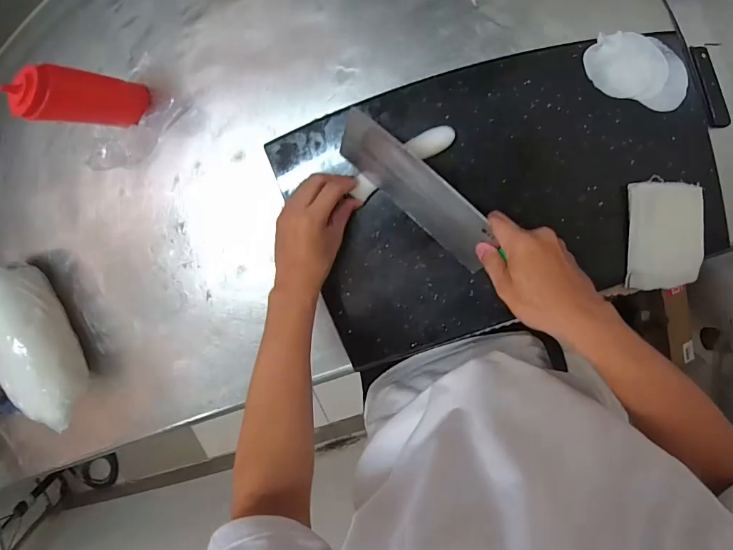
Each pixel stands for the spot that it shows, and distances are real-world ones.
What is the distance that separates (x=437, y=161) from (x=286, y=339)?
25.5 centimetres

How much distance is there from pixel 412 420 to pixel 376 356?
0.148 meters

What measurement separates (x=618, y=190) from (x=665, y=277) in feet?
0.430

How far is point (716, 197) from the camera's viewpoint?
442mm

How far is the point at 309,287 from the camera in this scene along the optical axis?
456 mm

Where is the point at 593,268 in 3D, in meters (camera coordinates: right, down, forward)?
(0.277, -0.016, 0.488)

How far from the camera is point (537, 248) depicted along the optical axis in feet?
1.186

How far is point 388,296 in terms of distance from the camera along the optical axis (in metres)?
0.530

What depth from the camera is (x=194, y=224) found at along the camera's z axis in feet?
1.851

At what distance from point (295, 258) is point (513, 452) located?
286mm

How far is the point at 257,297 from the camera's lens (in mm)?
582

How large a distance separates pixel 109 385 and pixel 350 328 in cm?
44.3

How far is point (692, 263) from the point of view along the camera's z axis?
458 mm

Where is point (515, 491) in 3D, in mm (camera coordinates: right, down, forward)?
(92, 135, 239)

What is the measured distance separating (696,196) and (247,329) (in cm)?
63.0

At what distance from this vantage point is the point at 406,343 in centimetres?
54.3

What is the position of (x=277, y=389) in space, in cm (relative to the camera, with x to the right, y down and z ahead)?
(-8.9, 10.8, 41.0)

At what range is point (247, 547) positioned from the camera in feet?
0.935
